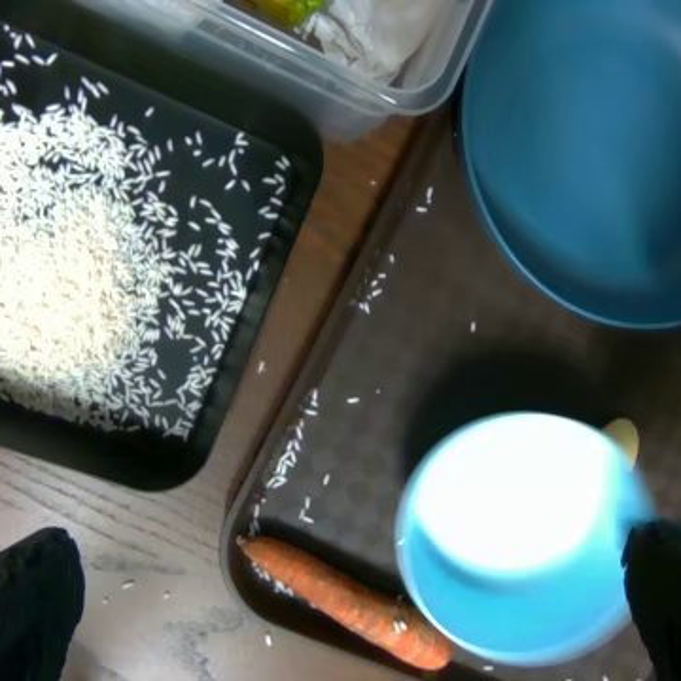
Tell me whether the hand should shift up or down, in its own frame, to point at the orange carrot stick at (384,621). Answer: To aim directly at the orange carrot stick at (384,621), the end effector must shift, in its own frame, down.
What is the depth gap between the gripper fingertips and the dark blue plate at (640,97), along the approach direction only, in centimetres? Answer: Roughly 31.1 centimetres.
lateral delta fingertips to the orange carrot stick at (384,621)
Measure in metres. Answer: That's 0.020 metres to the right.
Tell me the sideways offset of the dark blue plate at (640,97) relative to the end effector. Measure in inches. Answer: 6.7 inches to the right to line up with the dark blue plate at (640,97).
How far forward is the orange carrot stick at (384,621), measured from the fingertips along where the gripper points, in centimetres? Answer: 15.5 centimetres forward.
